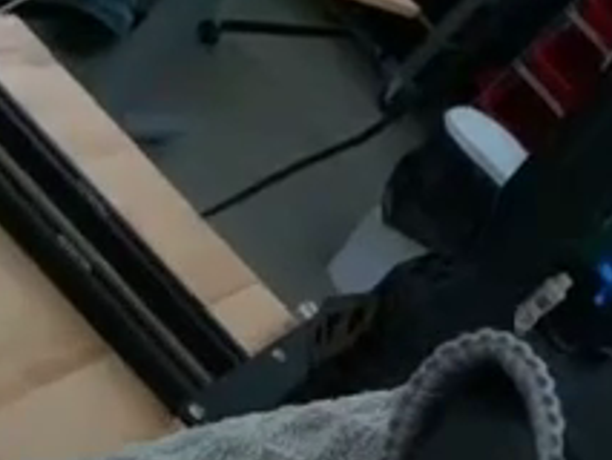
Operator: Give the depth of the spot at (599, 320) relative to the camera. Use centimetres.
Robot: That's 262 cm.
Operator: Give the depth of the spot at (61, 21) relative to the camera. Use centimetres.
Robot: That's 272 cm.
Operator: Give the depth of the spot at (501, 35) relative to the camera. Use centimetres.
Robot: That's 415 cm.
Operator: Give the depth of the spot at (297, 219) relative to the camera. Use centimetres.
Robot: That's 290 cm.
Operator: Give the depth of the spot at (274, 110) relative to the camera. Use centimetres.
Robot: That's 343 cm.
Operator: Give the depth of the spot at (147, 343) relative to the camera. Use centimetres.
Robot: That's 57 cm.
